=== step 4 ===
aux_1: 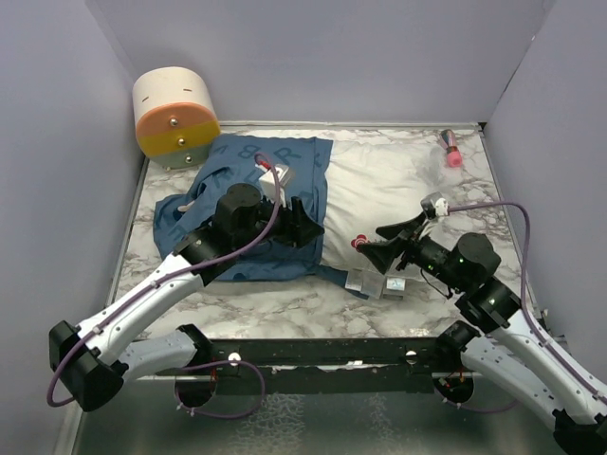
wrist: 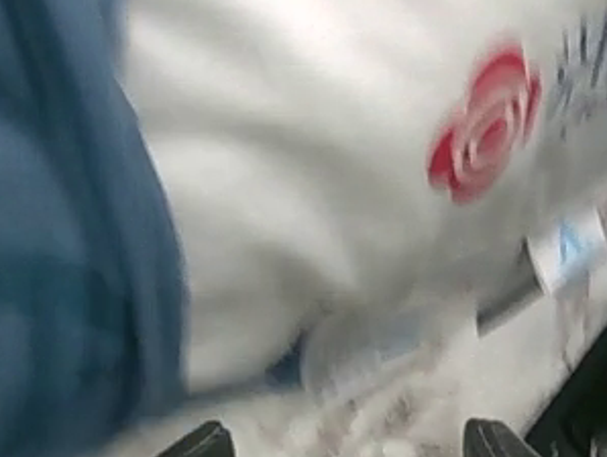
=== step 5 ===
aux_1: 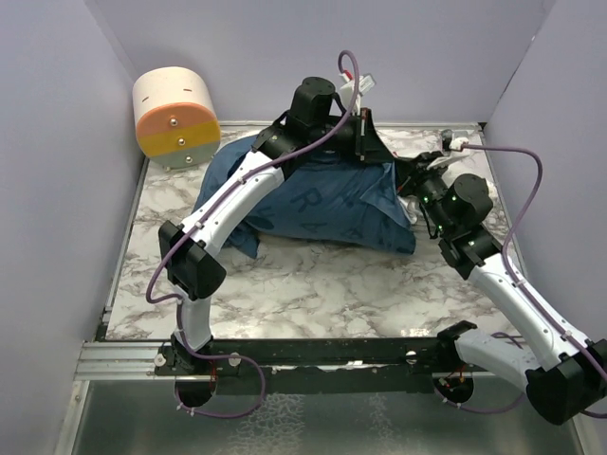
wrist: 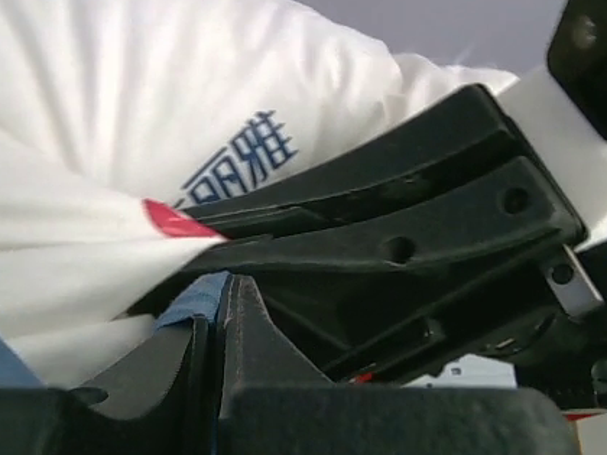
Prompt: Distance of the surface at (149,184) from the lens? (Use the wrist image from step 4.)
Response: About 15.4 cm.

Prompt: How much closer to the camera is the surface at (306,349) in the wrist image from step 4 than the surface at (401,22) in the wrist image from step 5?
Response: 30.5 cm.

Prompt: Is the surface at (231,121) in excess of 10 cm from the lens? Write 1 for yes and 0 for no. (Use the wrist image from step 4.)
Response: 1

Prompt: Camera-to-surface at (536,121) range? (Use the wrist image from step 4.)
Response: About 22.3 cm.

